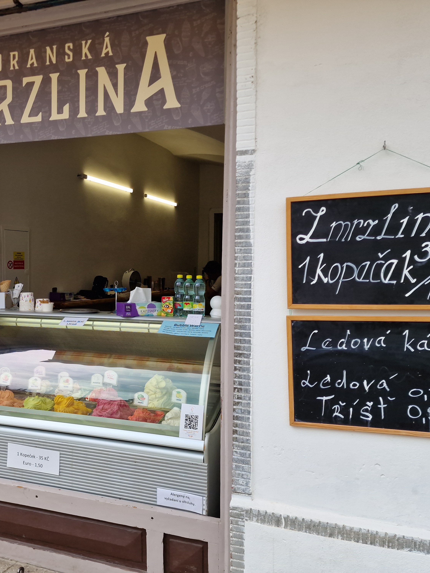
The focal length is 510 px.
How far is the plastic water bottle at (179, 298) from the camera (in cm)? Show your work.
Edge pixels: (180, 274), (179, 316)
Real size ≈ 22.8 cm
Apparent size = √((180 - 179)² + (316 - 274)²) = 42 px
Distance from the camera = focal length × real size / apparent size = 510 × 22.8 / 42 = 276.9 cm
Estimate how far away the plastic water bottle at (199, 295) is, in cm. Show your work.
Edge pixels: (200, 275), (198, 314)
Real size ≈ 20.7 cm
Apparent size = √((200 - 198)² + (314 - 275)²) = 39 px
Distance from the camera = focal length × real size / apparent size = 510 × 20.7 / 39 = 270.7 cm
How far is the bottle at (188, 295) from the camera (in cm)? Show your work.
Edge pixels: (187, 274), (186, 316)
Real size ≈ 22.4 cm
Apparent size = √((187 - 186)² + (316 - 274)²) = 42 px
Distance from the camera = focal length × real size / apparent size = 510 × 22.4 / 42 = 272.0 cm
